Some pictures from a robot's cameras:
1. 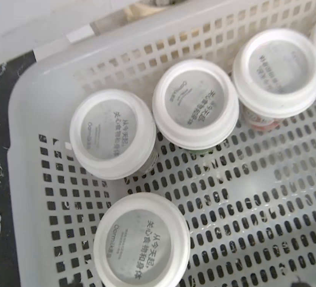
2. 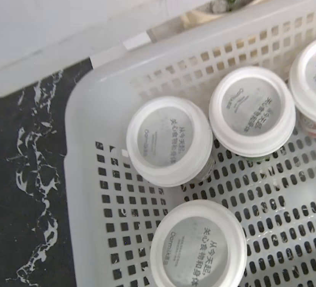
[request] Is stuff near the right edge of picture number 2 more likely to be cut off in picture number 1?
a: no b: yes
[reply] a
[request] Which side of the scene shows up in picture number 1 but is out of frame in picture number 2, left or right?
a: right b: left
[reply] a
